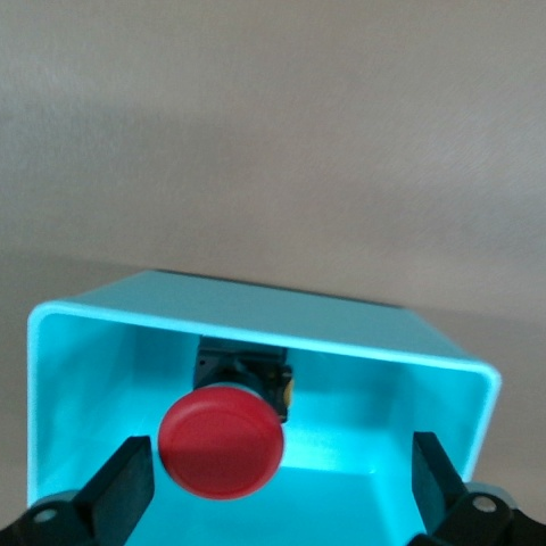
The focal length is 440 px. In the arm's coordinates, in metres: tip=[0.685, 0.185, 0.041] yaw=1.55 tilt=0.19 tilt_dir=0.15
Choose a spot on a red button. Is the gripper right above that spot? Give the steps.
Red button: at (222, 440)
Going straight down, the gripper lands at: (287, 381)
Gap right in the picture ~ -0.017 m
Gap up in the picture ~ 0.025 m (measured parallel to the ground, though from here the point appears below the landing spot)
Picture right, in the arm's axes = (cos(yaw), sin(yaw)) = (cos(1.55), sin(1.55)) = (0.021, 1.000)
Picture up, in the arm's axes = (-sin(yaw), cos(yaw)) = (-1.000, 0.021)
Move = gap right * picture right + gap up * picture up = -0.017 * (0.021, 1.000) + 0.025 * (-1.000, 0.021) = (-0.025, -0.016) m
Target = tip + move = (0.685, 0.185) + (-0.025, -0.016) = (0.660, 0.169) m
Distance to move = sqrt((-0.025)**2 + (-0.016)**2) = 0.030 m
Lined up (within 0.02 m)? 0.030 >= 0.02, so no
